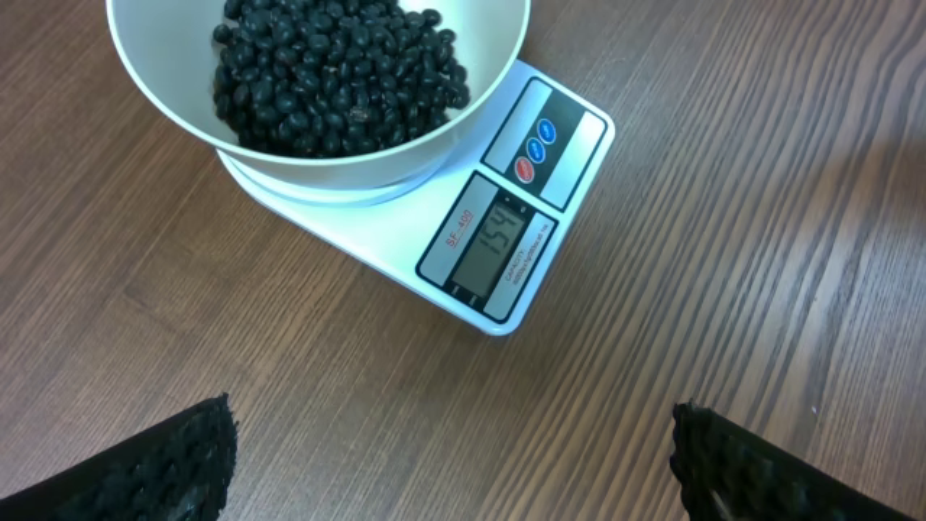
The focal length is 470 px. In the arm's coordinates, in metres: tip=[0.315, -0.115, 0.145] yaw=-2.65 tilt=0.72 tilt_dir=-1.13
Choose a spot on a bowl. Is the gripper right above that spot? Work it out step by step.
Bowl: at (159, 28)
Spot straight below the gripper: (447, 402)
Gap right in the picture ≈ -0.127 m
Gap up in the picture ≈ 0.155 m
Picture right, in the arm's axes = (cos(yaw), sin(yaw)) = (cos(-2.65), sin(-2.65)) = (-0.882, -0.472)
Picture up, in the arm's axes = (-sin(yaw), cos(yaw)) = (0.472, -0.882)
Move = gap right * picture right + gap up * picture up = -0.127 * (-0.882, -0.472) + 0.155 * (0.472, -0.882) = (0.185, -0.077) m
Target = tip + move = (0.315, -0.115) + (0.185, -0.077) = (0.500, -0.192) m
Length of the move = sqrt(0.185^2 + (-0.077)^2) = 0.200 m
Lined up (within 0.02 m)? 0.200 >= 0.02, so no
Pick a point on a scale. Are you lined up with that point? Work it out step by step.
Scale: at (457, 230)
Spot straight below the gripper: (447, 402)
Gap right in the picture ≈ 0.004 m
Gap up in the picture ≈ 0.090 m
Picture right, in the arm's axes = (cos(yaw), sin(yaw)) = (cos(-2.65), sin(-2.65)) = (-0.882, -0.472)
Picture up, in the arm's axes = (-sin(yaw), cos(yaw)) = (0.472, -0.882)
Move = gap right * picture right + gap up * picture up = 0.004 * (-0.882, -0.472) + 0.090 * (0.472, -0.882) = (0.039, -0.081) m
Target = tip + move = (0.315, -0.115) + (0.039, -0.081) = (0.354, -0.196) m
Length of the move = sqrt(0.039^2 + (-0.081)^2) = 0.090 m
Lined up (within 0.02 m)? 0.090 >= 0.02, so no
